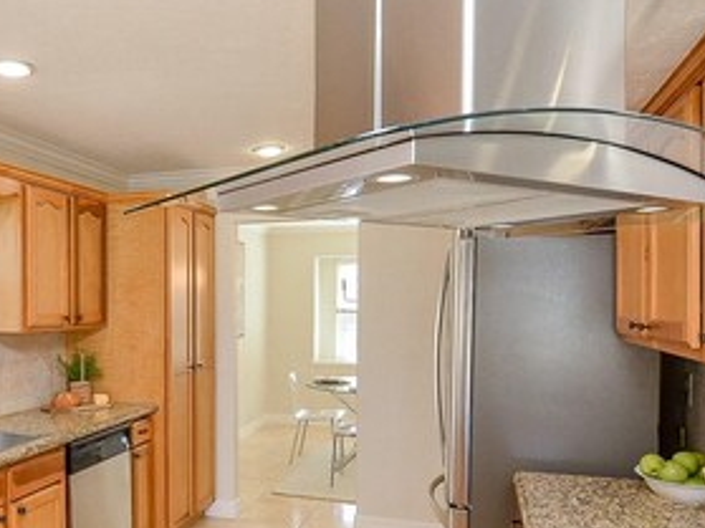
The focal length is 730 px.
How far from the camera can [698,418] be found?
294 centimetres

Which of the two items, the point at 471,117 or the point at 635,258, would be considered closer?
the point at 471,117

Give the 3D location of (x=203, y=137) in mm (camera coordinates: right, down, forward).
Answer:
(-849, -699, 4065)

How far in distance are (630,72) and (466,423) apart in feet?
4.12

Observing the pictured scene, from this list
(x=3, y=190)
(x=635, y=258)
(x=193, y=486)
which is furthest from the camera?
(x=193, y=486)

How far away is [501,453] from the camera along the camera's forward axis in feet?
8.74

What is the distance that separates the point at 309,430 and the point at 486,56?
7.61 meters

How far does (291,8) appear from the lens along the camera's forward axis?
2.40 metres

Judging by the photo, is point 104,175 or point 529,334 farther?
point 104,175

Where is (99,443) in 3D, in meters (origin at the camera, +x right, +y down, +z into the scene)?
(-1.26, 0.90, 3.41)

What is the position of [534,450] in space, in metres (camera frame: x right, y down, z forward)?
(0.61, 0.66, 2.67)

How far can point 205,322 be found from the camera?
4786mm

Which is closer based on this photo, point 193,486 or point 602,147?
point 602,147

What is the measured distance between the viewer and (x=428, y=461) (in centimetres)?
468

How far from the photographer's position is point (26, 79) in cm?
291

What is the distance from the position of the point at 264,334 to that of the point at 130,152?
15.7 feet

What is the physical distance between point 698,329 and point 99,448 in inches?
105

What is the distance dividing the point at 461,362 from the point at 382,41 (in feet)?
5.67

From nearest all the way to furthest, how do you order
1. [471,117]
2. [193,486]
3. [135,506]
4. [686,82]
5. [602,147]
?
[471,117], [602,147], [686,82], [135,506], [193,486]

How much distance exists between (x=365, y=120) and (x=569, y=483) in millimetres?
1824

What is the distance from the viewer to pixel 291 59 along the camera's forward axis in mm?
2873

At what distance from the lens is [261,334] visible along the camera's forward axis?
8.82 m

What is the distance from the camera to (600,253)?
274 cm
